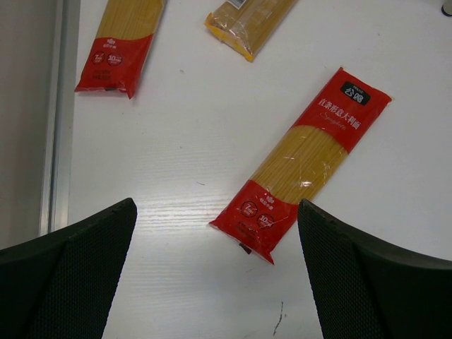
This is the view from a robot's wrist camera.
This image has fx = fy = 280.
### How far do the arm's fingertips sit from the red pack at (320, 139) in cm? No need to be exact. Tell me briefly.
Measured from the fingertips, the red pack at (320, 139) is 25 centimetres away.

